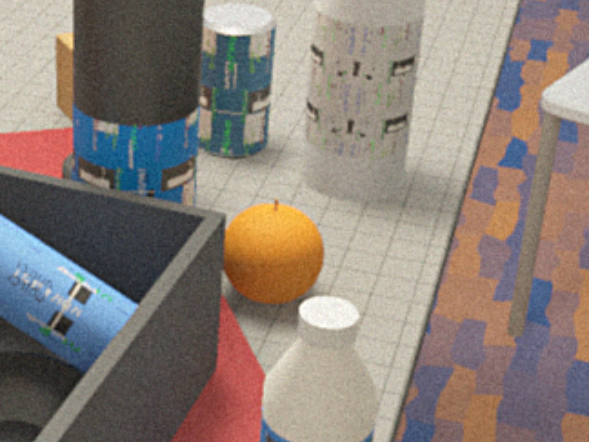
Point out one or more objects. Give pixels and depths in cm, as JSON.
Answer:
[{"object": "can", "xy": [37, 290], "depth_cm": 86.1}, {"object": "bottle", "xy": [139, 53], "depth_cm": 91.5}]

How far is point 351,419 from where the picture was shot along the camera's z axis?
0.752m

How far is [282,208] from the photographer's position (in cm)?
103.9

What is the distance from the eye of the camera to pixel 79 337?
2.840 feet

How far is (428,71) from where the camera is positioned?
1.457 m

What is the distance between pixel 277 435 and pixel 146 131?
264 mm

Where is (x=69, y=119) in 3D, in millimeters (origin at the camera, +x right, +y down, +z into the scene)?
(-205, -93, 1298)

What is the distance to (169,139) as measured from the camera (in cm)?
95.4

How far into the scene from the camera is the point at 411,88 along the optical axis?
118.0 centimetres

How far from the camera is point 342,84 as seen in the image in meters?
1.157

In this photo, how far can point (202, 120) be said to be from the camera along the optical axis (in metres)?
1.246

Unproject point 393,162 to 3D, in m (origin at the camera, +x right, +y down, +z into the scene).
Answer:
(0.081, -0.048, 1.200)
